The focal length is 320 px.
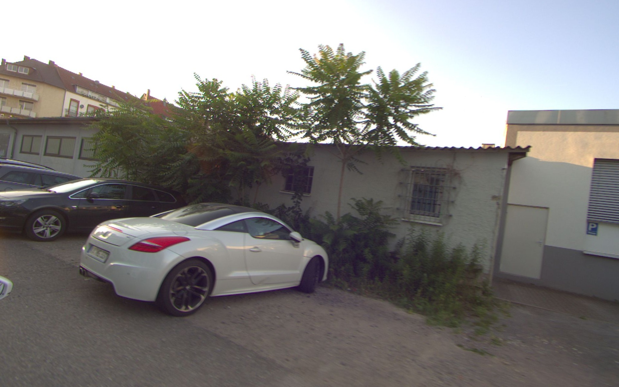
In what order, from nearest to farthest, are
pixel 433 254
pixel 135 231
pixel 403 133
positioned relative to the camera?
pixel 135 231 < pixel 403 133 < pixel 433 254

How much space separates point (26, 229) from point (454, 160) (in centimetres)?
909

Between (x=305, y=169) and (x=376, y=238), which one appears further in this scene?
(x=305, y=169)

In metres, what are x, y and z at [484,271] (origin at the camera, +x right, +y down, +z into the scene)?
(3.61, 1.38, 6.62)

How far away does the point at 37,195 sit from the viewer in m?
6.64

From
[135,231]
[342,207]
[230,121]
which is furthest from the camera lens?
[230,121]

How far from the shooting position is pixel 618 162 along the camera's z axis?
28.4 feet

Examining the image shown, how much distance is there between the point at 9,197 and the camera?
6407 millimetres

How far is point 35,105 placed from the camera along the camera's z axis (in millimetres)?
53062

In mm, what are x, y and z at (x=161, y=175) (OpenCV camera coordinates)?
(-5034, -849, 10724)

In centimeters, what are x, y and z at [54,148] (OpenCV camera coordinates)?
(-1317, -264, 1637)

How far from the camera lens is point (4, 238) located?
6498mm

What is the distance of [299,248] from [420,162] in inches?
149

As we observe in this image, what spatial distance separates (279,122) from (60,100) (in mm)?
64860

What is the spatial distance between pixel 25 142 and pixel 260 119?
17.5 meters

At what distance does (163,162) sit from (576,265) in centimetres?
1273

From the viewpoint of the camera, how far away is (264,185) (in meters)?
9.67

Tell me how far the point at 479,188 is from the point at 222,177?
742cm

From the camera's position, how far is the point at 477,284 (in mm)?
6394

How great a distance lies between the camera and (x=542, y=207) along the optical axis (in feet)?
30.5

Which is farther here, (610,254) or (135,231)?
(610,254)

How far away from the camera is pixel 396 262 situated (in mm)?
7413

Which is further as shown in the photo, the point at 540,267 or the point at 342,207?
the point at 540,267
